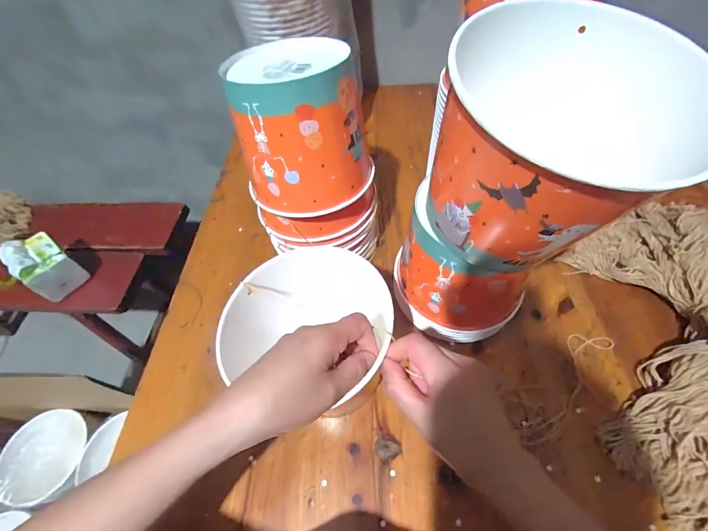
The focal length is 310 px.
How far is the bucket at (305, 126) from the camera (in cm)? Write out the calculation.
Endpoints: (279, 40), (322, 214)
Real size ≈ 20.3 cm
Apparent size = sqrt((322 - 279)^2 + (214 - 40)^2) = 179 px
Distance = focal length * real size / apparent size = 310 * 20.3 / 179 = 35.2 cm
